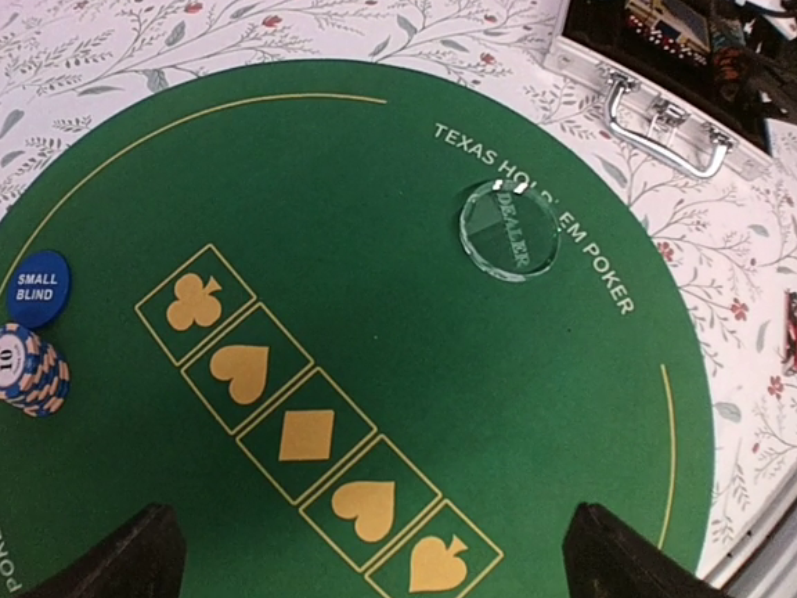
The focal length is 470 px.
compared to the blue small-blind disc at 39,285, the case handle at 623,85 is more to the right in this shot.
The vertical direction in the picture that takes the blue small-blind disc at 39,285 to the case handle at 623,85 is up.
